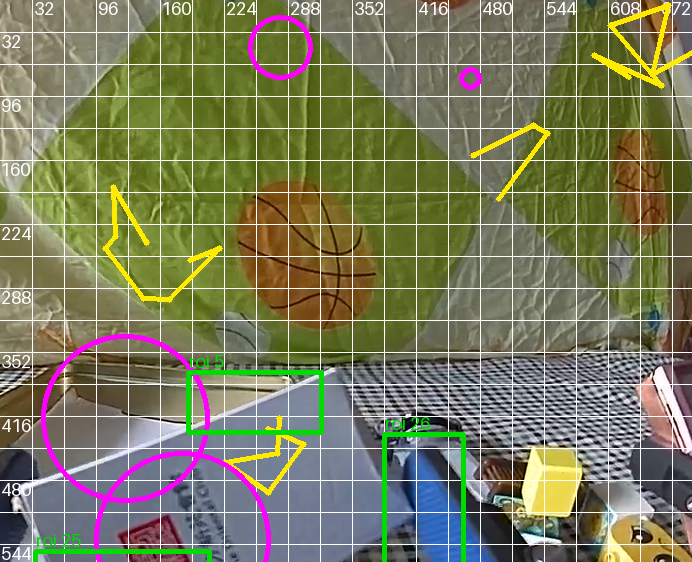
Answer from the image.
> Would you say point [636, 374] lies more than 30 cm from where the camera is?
Yes
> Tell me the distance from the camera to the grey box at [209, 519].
I'd estimate 8.6 cm.
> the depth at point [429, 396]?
Somewhere near 50.1 cm.
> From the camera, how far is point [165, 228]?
I'd say 48.8 cm.
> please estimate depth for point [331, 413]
Point [331, 413] sits about 11.0 cm away.
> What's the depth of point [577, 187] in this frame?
It's roughly 64.9 cm from the lens.
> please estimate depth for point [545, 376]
Somewhere near 57.7 cm.
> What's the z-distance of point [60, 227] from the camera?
Its depth is about 46.2 cm.
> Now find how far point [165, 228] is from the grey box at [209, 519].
roughly 44.4 cm
